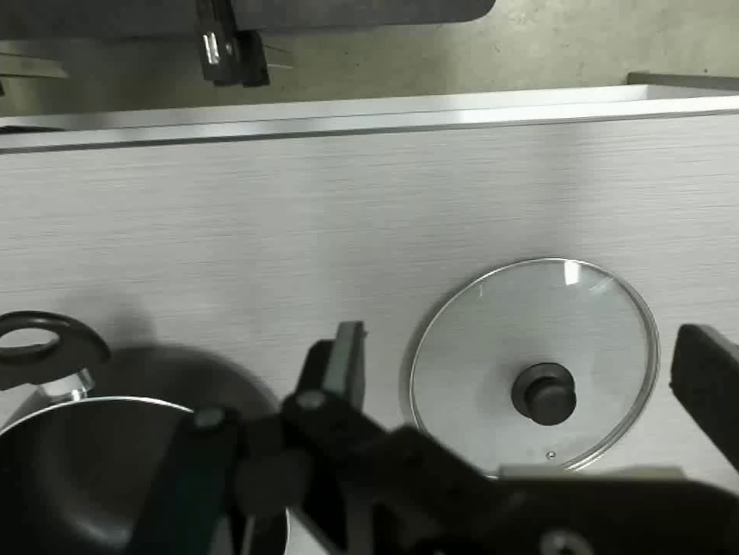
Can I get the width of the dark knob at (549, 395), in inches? 2.3
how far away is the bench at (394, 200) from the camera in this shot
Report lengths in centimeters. 48.1
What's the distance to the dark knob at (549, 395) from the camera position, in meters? 0.504
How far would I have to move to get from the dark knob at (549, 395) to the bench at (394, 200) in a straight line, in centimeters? 22.0
